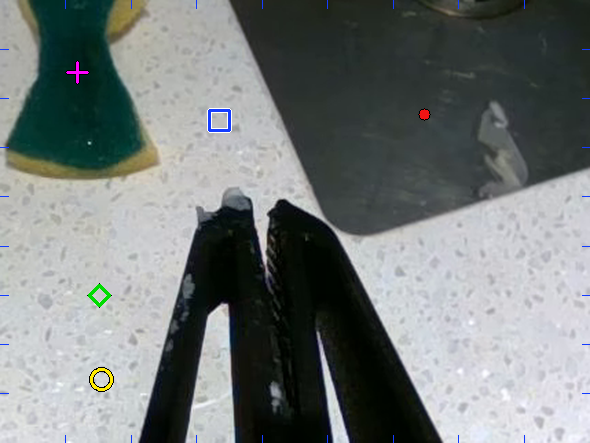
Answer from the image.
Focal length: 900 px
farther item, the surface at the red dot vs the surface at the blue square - the surface at the red dot
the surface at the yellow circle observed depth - 29.4 cm
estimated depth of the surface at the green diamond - 30.9 cm
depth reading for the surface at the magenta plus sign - 34.3 cm
